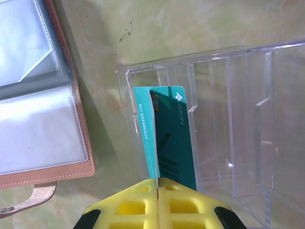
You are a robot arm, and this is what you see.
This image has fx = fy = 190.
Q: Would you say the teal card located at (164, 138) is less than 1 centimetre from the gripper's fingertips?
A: no
